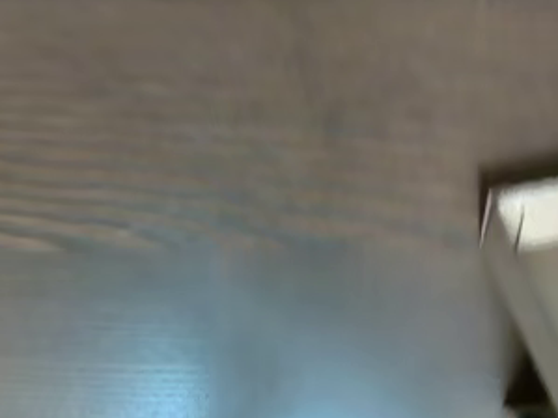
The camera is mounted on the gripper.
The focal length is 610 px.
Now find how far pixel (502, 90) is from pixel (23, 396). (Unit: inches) 13.0 inches.
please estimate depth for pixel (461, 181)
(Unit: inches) 14.1 inches.
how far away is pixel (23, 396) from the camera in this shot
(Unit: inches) 13.7 inches.
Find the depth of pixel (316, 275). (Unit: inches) 14.0 inches.
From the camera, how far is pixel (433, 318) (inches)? 14.3 inches.
